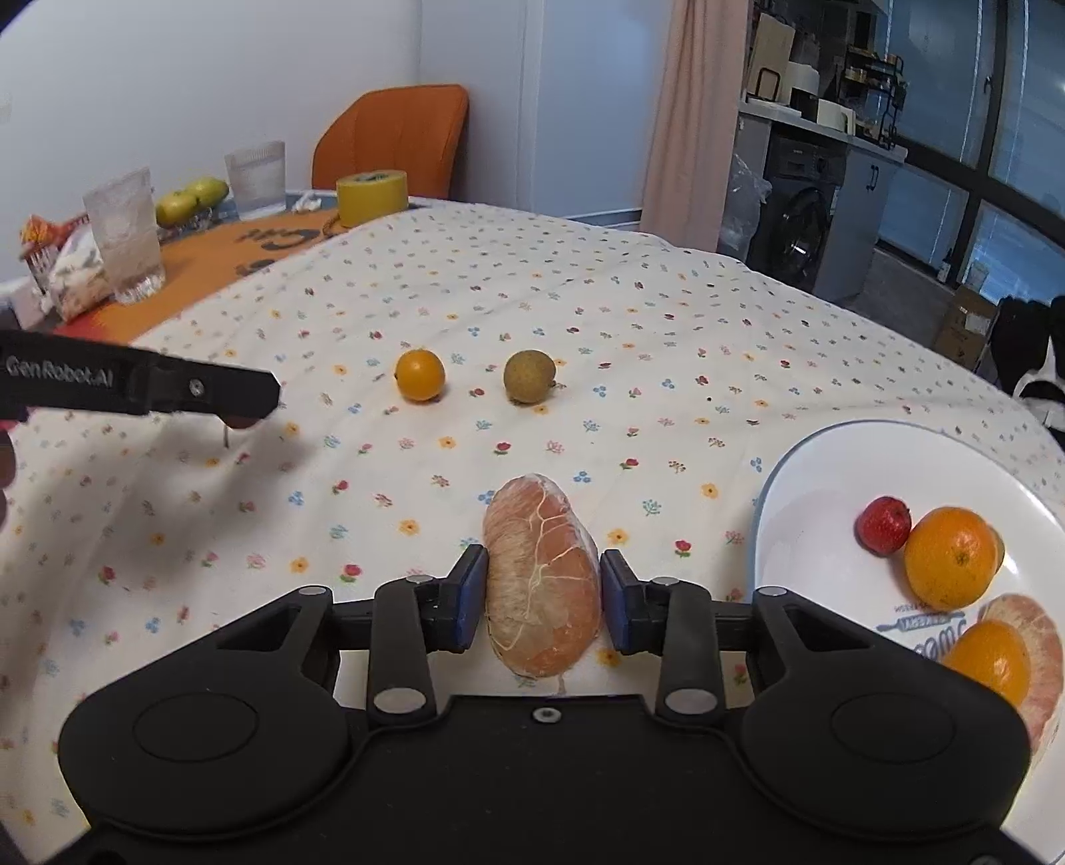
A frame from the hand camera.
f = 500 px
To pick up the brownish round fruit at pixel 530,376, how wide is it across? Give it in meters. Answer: About 0.026 m.
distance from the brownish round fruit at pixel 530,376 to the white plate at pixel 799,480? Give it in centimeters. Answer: About 13.0 cm.
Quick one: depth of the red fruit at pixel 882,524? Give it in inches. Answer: About 6.6 in.
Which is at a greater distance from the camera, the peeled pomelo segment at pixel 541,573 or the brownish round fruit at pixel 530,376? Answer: The brownish round fruit.
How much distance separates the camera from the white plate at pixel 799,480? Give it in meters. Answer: About 0.169 m.
